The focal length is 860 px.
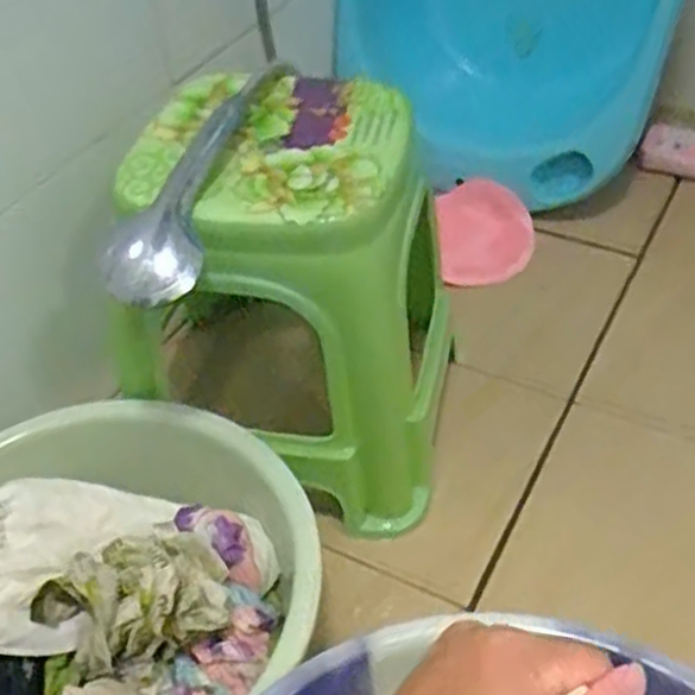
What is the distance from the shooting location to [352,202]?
2.190 feet

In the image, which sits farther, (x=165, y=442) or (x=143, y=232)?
(x=165, y=442)

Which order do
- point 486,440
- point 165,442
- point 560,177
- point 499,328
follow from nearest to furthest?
point 165,442 → point 486,440 → point 499,328 → point 560,177

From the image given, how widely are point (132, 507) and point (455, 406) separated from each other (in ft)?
1.18

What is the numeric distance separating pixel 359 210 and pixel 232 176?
0.12m

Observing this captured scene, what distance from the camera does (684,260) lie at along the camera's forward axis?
1107 millimetres

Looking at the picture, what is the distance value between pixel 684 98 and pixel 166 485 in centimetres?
97.8

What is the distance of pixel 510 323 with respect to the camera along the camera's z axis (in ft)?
3.38

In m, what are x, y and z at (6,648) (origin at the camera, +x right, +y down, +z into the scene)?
(-0.281, 0.248, 0.710)

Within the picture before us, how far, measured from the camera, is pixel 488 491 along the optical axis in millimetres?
868

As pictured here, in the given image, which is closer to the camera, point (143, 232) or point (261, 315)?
point (143, 232)

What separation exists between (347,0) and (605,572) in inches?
30.34

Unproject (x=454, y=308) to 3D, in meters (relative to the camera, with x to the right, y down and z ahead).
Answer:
(0.129, -0.047, 1.030)

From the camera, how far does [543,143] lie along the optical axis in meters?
1.13

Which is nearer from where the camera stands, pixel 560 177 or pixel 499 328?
pixel 499 328

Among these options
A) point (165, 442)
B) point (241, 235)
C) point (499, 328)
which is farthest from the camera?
point (499, 328)

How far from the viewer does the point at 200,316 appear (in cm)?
102.7

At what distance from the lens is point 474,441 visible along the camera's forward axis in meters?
0.90

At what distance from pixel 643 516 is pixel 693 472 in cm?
7.7

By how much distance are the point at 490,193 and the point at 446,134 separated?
102 mm

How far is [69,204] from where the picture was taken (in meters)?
0.86

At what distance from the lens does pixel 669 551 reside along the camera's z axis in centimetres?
81.0

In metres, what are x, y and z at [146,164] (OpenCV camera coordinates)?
(-0.166, -0.152, 0.718)
